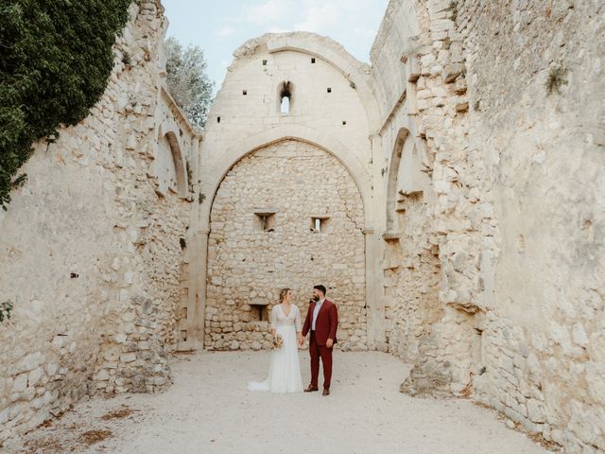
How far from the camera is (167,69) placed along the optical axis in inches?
519

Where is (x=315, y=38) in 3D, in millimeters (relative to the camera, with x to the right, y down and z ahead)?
(352, -5196, 11906)

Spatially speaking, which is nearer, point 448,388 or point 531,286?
point 531,286

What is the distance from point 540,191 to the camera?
4266mm

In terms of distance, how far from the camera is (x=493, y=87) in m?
5.31

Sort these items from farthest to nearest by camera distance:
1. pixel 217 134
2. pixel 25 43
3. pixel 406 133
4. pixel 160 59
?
pixel 217 134 → pixel 406 133 → pixel 160 59 → pixel 25 43

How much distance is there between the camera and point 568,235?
3.77 meters

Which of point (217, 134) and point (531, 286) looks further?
point (217, 134)

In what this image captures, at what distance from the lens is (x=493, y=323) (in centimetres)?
533

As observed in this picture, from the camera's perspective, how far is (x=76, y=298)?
5.36m

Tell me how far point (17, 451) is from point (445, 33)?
288 inches

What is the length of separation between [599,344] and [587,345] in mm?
158

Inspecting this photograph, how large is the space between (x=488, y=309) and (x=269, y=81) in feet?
28.9

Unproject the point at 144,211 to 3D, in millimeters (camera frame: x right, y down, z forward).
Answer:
(-2602, -256, 7102)

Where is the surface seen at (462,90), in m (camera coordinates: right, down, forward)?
(2.30, -1.96, 6.21)

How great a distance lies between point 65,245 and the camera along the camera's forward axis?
512 cm

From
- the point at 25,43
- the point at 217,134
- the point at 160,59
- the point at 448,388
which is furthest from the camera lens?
the point at 217,134

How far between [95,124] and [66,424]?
3702 millimetres

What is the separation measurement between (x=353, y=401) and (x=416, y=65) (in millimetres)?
5203

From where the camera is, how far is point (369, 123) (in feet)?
38.1

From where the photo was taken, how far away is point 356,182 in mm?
11469

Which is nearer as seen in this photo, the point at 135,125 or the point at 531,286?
the point at 531,286

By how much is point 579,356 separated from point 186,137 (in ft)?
31.9
